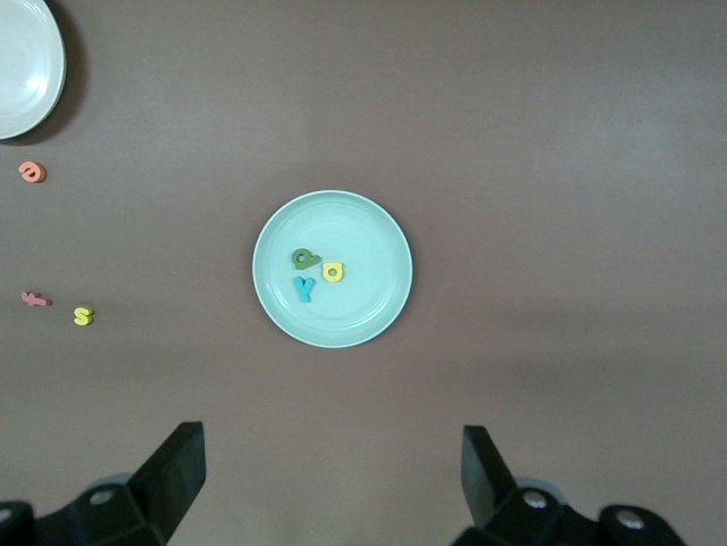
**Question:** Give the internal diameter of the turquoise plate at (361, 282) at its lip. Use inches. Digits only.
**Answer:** 7.4

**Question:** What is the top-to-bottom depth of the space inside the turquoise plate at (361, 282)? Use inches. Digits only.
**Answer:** 0.8

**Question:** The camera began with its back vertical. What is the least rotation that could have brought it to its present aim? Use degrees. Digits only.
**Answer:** 80

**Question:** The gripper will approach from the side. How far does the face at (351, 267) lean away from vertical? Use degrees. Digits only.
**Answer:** 89

